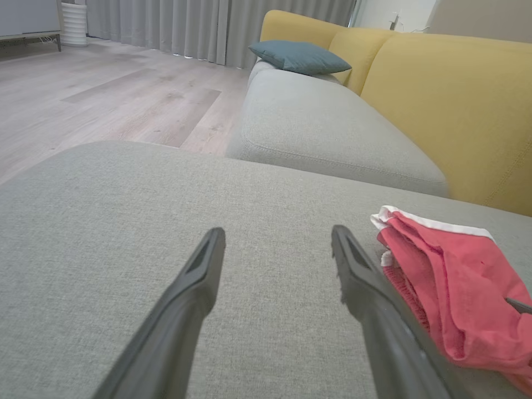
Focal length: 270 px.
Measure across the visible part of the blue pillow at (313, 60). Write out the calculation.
True size: about 65.9 cm
Opposite edges: (249, 46), (351, 68)
Size in pixels = sqrt((351 - 249)^2 + (68 - 46)^2) = 104 px
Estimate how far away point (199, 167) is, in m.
0.388
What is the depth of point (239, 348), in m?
0.183
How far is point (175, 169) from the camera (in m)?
0.366
